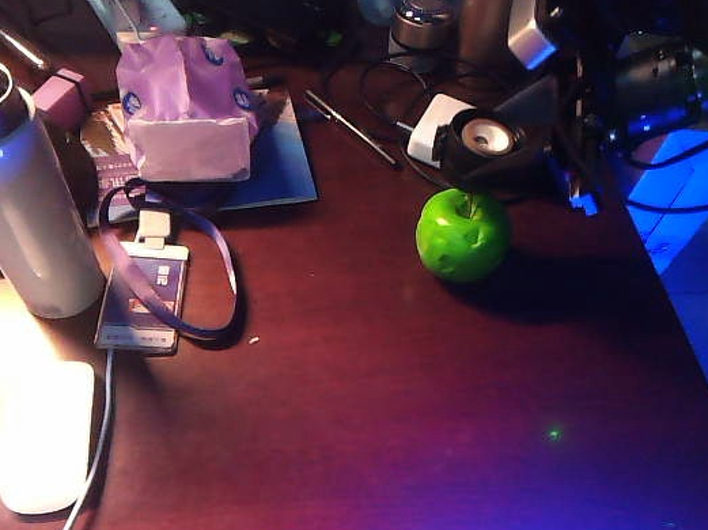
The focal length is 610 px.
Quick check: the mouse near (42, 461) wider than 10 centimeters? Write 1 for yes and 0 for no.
0

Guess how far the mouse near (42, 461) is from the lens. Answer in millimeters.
429 millimeters.

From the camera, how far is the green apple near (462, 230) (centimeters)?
50.1 centimeters.

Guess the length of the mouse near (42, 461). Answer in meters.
0.111 meters.

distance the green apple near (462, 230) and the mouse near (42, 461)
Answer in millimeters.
355 millimeters.

